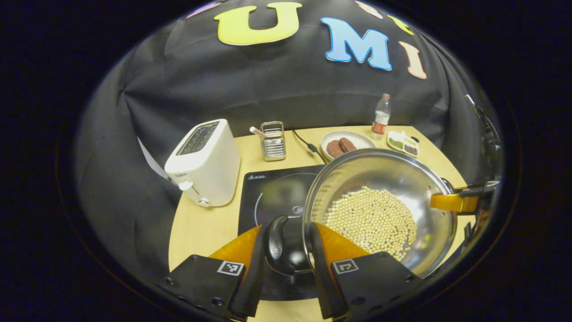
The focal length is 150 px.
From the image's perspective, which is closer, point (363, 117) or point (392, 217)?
point (392, 217)

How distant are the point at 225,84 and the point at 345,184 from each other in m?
0.570

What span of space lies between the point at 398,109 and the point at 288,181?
2.613 feet

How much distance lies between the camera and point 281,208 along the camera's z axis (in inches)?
11.72

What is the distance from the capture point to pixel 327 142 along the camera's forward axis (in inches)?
21.04

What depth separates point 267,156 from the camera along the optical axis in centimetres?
48.7

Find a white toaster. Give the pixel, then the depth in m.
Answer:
(203,163), 0.263 m

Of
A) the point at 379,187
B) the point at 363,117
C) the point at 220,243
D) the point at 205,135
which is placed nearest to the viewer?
the point at 379,187

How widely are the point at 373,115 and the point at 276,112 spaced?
507mm

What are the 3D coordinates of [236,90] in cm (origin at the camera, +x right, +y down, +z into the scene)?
(-20.0, -32.8, 48.1)

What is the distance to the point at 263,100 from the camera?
21.02 inches

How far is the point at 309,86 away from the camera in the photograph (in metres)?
0.516

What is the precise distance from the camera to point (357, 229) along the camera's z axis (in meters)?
0.189

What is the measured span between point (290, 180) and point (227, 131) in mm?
250

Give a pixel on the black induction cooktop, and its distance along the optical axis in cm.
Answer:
(272, 197), 32.3 cm

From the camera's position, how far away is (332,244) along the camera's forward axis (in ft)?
0.317

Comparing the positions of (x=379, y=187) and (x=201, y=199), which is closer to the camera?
(x=379, y=187)

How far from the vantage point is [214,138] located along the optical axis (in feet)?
1.054

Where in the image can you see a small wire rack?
(273, 140)

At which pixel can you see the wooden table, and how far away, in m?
(197, 228), 0.307 m

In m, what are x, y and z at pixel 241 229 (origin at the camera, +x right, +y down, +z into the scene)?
(-0.095, 0.159, 0.260)
